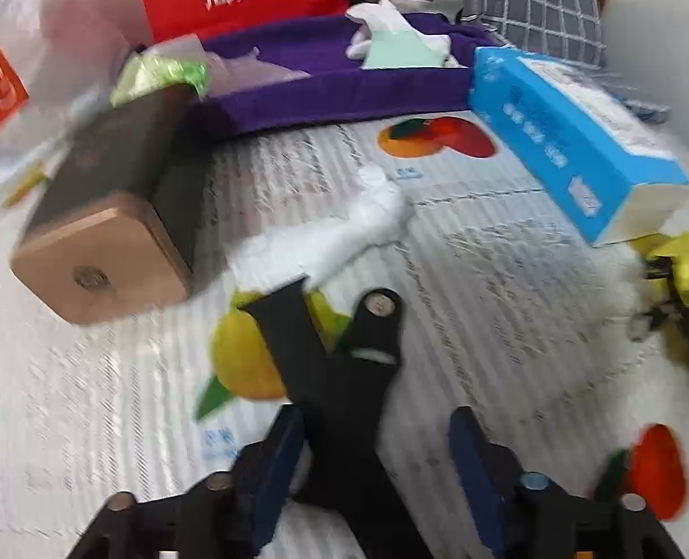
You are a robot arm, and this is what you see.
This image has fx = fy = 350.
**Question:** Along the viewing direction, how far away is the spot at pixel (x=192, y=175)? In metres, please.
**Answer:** 0.171

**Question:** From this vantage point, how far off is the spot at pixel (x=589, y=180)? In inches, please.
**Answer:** 5.9

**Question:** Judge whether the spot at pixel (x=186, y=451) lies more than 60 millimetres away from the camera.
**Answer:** yes

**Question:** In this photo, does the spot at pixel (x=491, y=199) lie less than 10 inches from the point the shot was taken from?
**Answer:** yes

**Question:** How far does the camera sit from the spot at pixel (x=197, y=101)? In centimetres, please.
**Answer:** 18.0

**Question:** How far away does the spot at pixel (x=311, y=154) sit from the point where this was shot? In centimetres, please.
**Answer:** 21.0

